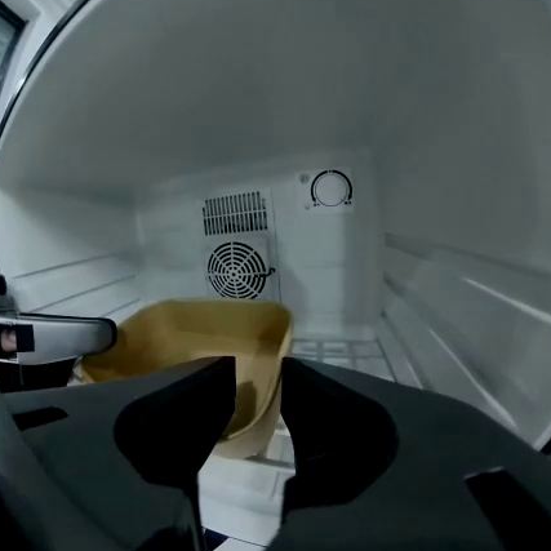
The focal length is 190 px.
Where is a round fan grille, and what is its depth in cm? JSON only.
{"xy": [236, 272], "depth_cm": 24.5}
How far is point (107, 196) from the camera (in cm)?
23.7
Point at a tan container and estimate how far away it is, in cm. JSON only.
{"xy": [170, 332], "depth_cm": 18.7}
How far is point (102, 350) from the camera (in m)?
0.127
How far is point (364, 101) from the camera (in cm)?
10.0
